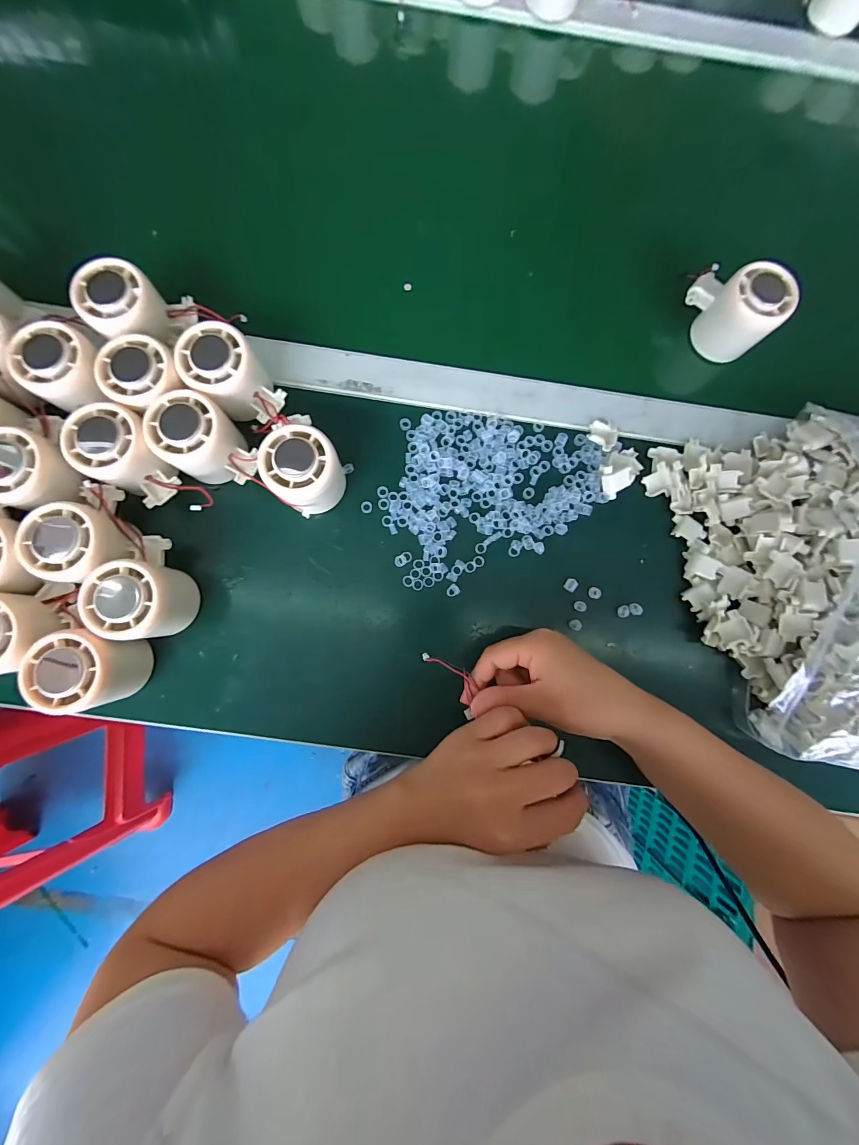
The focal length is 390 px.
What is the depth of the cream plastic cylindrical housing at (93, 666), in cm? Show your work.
Endpoints: (17, 671), (152, 671)
Real size ≈ 9.8 cm
Apparent size = 152 − 17 = 135 px
Distance from the camera = focal length × real size ÷ apparent size = 390 × 9.8 ÷ 135 = 28.3 cm
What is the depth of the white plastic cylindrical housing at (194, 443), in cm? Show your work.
Endpoints: (143, 421), (234, 477)
Real size ≈ 8.3 cm
Apparent size = √((234 − 143)² + (477 − 421)²) = 107 px
Distance from the camera = focal length × real size ÷ apparent size = 390 × 8.3 ÷ 107 = 30.3 cm
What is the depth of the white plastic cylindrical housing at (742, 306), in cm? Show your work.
Endpoints: (684, 300), (799, 300)
Real size ≈ 10.2 cm
Apparent size = 799 − 684 = 115 px
Distance from the camera = focal length × real size ÷ apparent size = 390 × 10.2 ÷ 115 = 34.6 cm
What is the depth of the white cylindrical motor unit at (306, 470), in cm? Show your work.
Endpoints: (303, 424), (303, 515)
Real size ≈ 7.3 cm
Apparent size = 515 − 424 = 91 px
Distance from the camera = focal length × real size ÷ apparent size = 390 × 7.3 ÷ 91 = 31.3 cm
